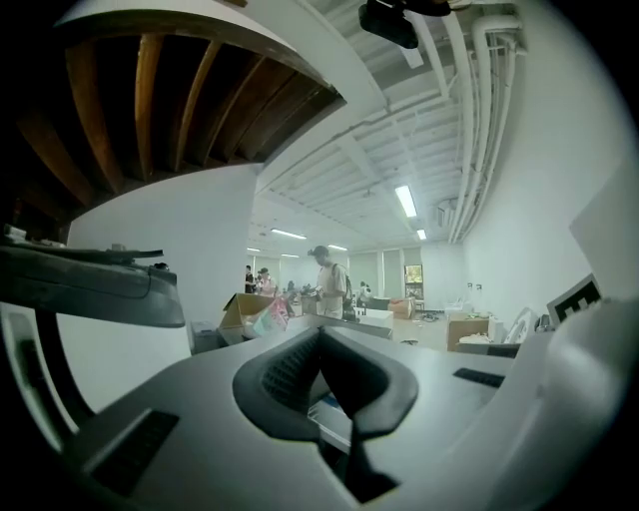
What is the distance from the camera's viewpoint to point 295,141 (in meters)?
1.349

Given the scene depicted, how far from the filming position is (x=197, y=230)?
130.4cm

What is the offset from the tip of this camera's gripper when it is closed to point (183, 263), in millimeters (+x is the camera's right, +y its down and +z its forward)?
(-1342, 48, 1084)

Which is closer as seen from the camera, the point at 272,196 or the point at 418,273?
the point at 272,196

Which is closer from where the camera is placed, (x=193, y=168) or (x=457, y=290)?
(x=193, y=168)

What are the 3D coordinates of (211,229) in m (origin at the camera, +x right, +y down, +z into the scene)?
(-1.162, -0.267, 1.423)

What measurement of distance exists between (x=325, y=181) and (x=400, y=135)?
140.4cm

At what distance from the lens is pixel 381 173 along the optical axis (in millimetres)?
2111

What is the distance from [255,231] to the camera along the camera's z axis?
4.308 m

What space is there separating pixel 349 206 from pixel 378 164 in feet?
4.485

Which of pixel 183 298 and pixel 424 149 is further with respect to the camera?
pixel 424 149

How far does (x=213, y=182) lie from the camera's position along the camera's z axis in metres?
1.386

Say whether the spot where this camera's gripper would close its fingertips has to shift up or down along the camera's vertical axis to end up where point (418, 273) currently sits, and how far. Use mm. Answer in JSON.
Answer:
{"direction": "down", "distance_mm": 647}

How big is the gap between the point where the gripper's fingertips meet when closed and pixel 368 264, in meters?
5.831

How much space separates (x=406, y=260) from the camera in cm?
493.4

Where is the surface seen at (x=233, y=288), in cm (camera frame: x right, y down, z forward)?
(-99.6, 41.0, 159.9)

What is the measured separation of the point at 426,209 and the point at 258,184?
11.884 ft

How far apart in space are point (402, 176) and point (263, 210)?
2970mm

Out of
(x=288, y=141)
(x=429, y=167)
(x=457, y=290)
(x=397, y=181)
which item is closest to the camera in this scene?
(x=288, y=141)

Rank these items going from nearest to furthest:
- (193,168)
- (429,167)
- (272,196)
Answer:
1. (193,168)
2. (429,167)
3. (272,196)

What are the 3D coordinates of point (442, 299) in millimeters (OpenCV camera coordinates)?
(4104, 1537, 4089)

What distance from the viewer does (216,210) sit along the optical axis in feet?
4.771

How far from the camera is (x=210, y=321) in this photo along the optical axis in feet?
4.387

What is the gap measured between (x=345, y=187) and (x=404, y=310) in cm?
427.4

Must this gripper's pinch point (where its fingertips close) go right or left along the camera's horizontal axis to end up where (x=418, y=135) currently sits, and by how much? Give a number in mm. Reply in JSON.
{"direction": "right", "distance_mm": 1167}

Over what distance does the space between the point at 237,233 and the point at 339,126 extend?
158.4 cm

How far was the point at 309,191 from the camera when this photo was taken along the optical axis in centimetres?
271.7
